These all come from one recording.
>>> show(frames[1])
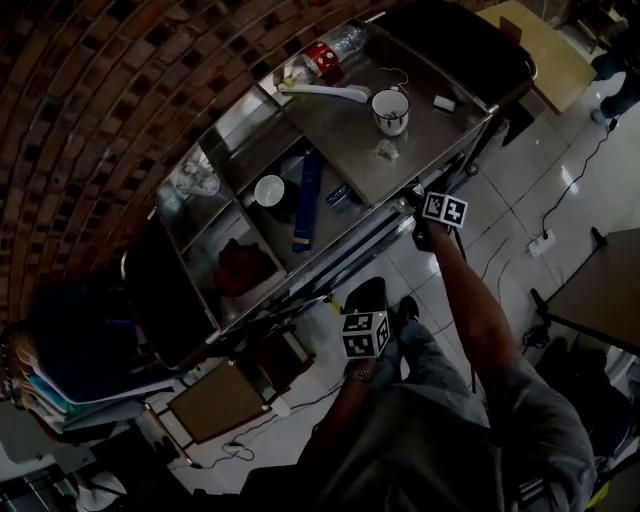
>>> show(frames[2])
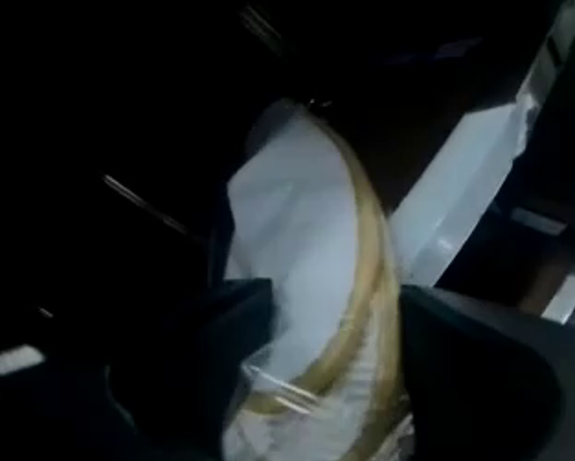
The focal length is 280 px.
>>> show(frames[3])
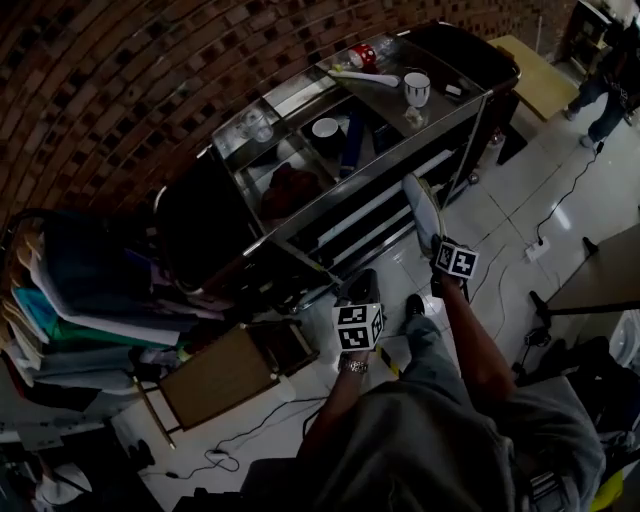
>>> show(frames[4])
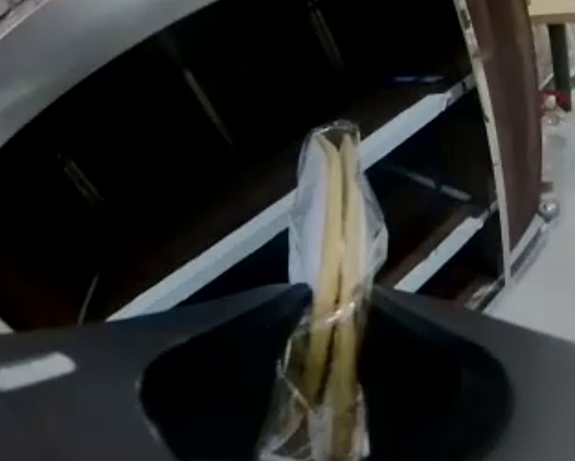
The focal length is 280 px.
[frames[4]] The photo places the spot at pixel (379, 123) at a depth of 359 mm.
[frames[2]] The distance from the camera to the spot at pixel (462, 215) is 94 mm.
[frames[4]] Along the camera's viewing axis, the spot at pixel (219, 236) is 365 mm out.
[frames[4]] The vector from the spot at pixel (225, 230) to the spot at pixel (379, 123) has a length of 258 mm.
